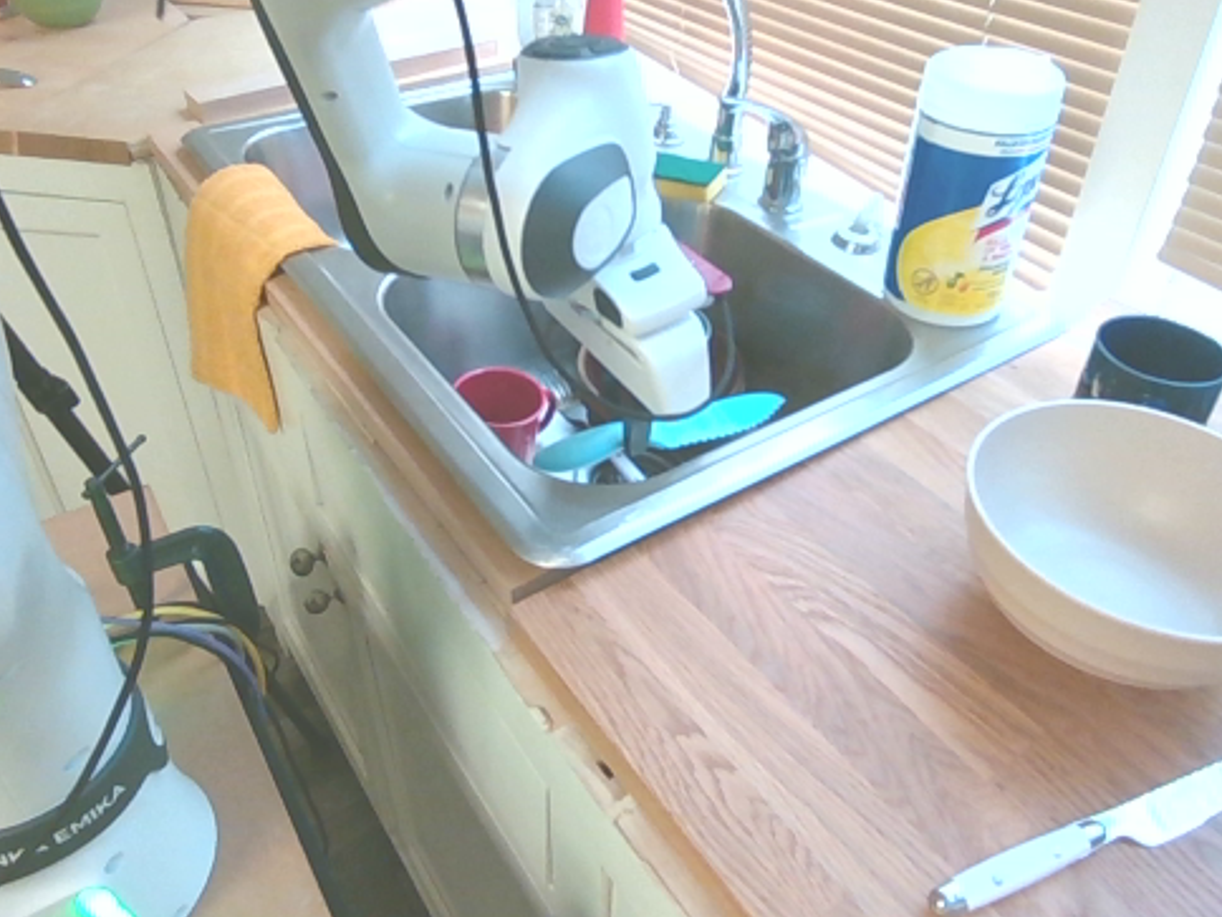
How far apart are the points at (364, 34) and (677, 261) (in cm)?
25.5
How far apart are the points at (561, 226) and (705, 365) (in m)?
0.17
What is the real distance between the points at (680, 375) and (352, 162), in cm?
25.8
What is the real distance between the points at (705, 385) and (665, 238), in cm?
10.7
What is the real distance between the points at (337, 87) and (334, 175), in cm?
7.2
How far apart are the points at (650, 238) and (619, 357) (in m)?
0.10
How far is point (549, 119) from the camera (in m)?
0.59
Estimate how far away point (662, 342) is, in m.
0.68
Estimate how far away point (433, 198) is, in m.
0.60
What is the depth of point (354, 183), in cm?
61.6
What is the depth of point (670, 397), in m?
0.69
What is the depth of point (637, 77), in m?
0.63
